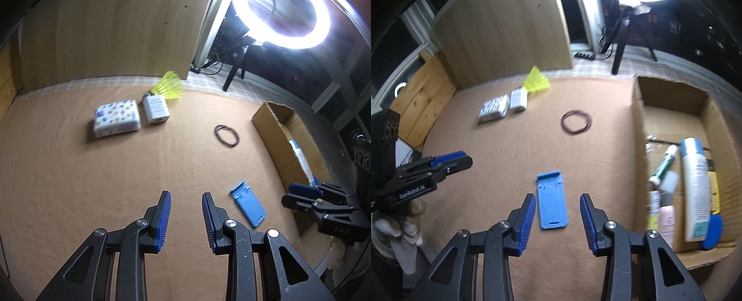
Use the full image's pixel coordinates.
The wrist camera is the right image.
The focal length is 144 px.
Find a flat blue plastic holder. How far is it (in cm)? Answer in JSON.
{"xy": [553, 202], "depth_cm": 19.0}
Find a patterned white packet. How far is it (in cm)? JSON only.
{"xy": [493, 108], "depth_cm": 29.3}
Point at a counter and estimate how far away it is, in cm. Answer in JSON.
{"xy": [501, 143], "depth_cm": 27.1}
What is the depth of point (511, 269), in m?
0.162
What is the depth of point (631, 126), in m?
0.210
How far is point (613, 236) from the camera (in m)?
0.067
